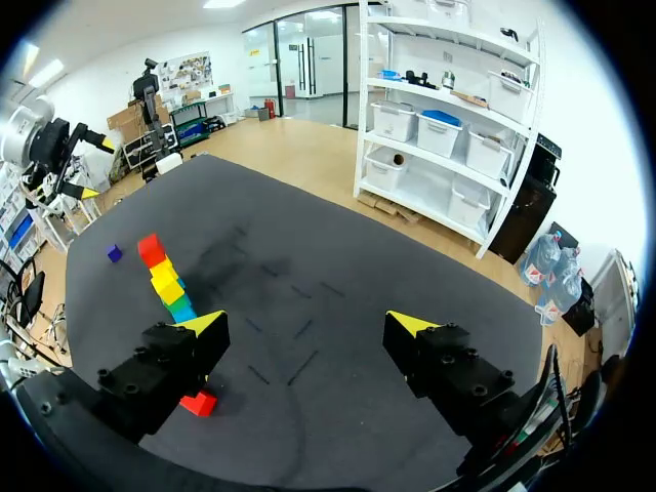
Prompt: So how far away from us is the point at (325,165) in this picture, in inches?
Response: 85.6 in.

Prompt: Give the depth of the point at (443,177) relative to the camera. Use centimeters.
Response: 150.0 cm.

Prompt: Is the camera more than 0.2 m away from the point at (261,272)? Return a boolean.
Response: True

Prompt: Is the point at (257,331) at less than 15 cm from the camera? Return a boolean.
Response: False

